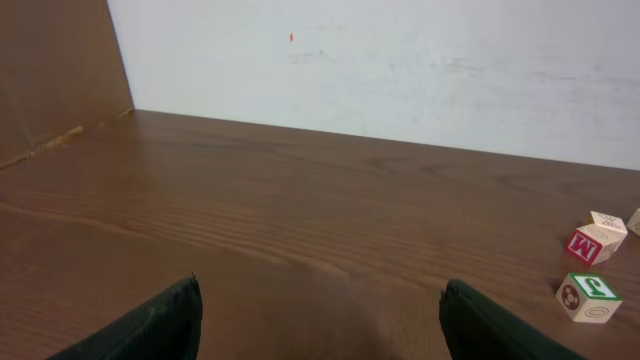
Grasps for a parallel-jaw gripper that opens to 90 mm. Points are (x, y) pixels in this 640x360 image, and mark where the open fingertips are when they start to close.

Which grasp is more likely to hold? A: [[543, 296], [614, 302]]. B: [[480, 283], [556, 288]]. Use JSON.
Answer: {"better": "A", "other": "finger_hits_object"}

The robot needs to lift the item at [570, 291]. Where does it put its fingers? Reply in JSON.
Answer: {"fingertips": [[534, 282], [637, 338]]}

